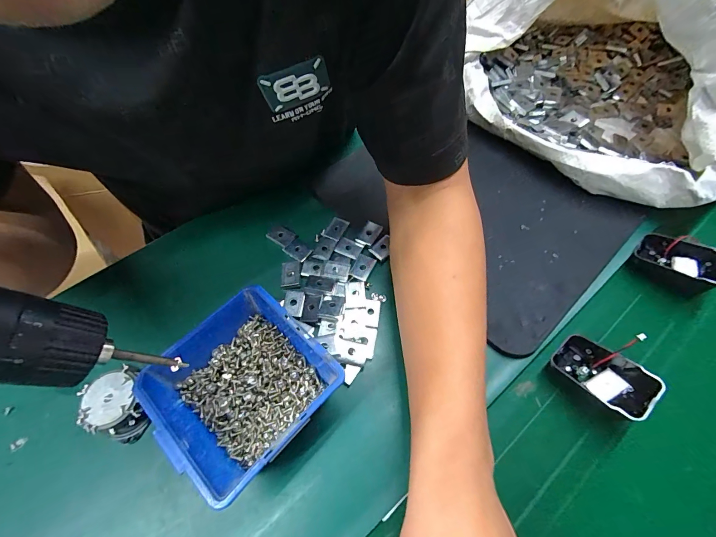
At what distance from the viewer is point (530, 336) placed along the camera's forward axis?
30.7 cm

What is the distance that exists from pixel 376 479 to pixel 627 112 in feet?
1.823

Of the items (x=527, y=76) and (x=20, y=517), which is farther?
(x=527, y=76)

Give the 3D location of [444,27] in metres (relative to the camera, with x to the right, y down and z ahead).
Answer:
(0.052, -0.143, 0.199)

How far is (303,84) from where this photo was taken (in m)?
0.224

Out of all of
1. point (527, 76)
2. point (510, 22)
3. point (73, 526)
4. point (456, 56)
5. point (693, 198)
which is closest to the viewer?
point (456, 56)

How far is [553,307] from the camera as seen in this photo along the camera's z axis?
0.320m

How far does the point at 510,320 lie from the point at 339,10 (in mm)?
277

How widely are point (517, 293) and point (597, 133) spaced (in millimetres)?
271

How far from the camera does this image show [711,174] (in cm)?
32.3

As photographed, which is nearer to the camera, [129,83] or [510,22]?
[129,83]

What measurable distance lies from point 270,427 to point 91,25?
0.912 ft

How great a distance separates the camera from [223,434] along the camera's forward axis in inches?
10.23

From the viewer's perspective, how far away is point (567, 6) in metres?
0.508

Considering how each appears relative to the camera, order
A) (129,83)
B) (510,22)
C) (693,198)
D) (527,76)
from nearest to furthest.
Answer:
(129,83) < (693,198) < (510,22) < (527,76)

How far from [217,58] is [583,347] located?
35.6 cm

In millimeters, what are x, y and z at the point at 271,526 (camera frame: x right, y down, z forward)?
(-63, 187, 243)

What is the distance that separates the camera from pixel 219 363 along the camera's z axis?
282mm

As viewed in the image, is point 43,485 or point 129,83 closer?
point 129,83

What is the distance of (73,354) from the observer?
136mm

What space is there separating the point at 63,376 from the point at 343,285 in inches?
8.79

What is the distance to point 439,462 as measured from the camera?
7.21 inches

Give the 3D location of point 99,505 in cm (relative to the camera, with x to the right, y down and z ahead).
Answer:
(-19.5, 17.9, 25.3)
